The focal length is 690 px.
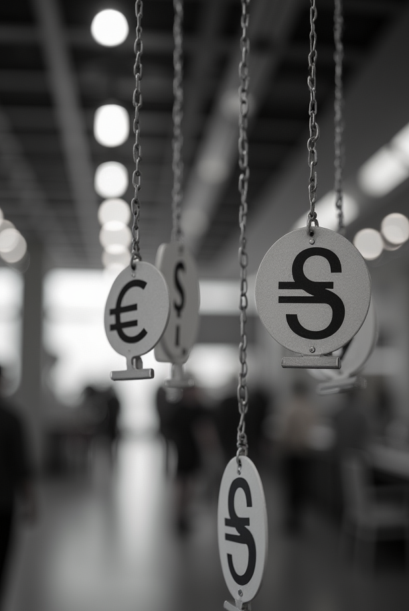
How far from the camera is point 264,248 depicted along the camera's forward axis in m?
10.8

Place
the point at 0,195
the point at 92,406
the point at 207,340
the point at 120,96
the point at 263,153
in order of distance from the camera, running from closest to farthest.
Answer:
the point at 120,96
the point at 263,153
the point at 0,195
the point at 92,406
the point at 207,340

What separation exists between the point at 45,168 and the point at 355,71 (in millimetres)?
4199

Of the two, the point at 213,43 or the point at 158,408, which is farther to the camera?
the point at 158,408

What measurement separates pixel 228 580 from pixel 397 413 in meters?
12.4

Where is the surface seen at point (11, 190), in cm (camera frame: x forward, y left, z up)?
(929, 257, 153)

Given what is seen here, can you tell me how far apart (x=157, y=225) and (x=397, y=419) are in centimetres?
573

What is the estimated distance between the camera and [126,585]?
5.41 meters

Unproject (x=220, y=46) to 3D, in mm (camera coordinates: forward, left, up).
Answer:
(5001, -115, 1854)

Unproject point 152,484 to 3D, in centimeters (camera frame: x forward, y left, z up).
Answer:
(1136, 85, -294)

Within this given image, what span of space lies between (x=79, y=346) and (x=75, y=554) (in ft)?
37.1

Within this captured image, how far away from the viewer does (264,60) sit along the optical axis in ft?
17.0

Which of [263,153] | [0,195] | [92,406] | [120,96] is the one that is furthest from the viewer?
[92,406]

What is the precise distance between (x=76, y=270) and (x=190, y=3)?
501 inches

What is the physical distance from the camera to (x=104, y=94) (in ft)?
19.6

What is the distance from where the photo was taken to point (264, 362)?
1756 centimetres

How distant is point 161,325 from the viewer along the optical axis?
4.52 ft

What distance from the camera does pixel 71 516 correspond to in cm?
870

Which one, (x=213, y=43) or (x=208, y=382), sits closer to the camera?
(x=213, y=43)

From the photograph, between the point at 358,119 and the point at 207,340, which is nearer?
the point at 358,119

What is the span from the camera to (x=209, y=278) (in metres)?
16.9

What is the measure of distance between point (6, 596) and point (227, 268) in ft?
34.6

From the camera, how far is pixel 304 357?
1267mm
